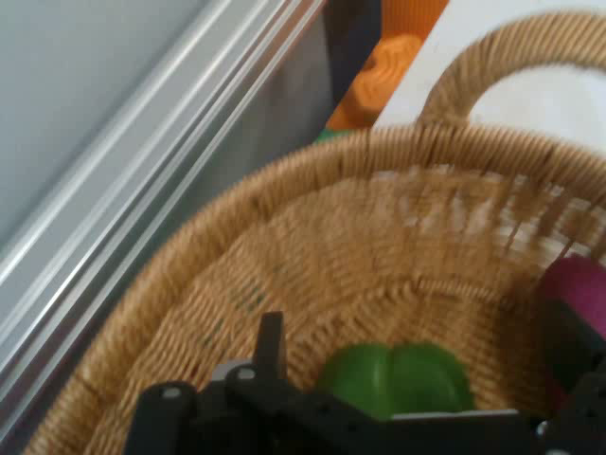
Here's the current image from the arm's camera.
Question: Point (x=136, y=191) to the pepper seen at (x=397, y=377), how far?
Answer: 23.1 cm

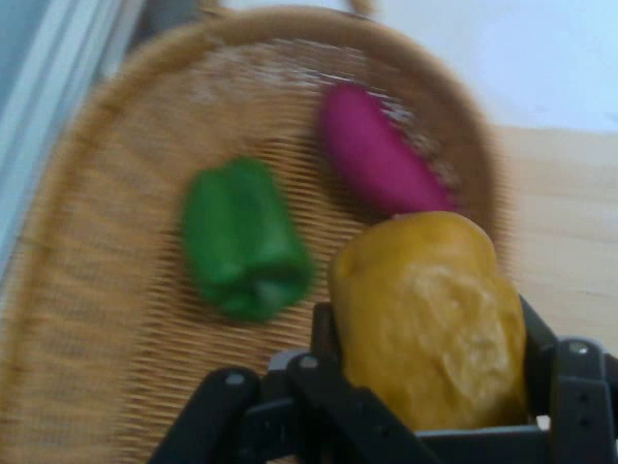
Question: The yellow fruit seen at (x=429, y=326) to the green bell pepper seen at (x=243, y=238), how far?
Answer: 19.3 cm

